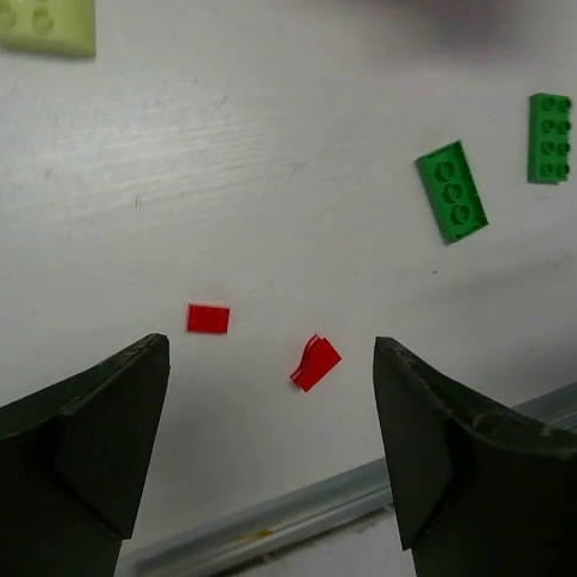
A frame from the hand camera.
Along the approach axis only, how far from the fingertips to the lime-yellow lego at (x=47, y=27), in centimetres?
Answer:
16.6 centimetres
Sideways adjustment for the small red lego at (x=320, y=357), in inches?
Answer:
right 1.1 inches
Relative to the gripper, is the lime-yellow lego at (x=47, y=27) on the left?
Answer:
yes
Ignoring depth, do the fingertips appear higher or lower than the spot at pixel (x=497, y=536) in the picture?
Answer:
higher
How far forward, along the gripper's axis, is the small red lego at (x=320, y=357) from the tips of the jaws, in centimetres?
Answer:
7.6 centimetres
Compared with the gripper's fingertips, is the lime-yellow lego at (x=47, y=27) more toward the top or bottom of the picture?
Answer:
top
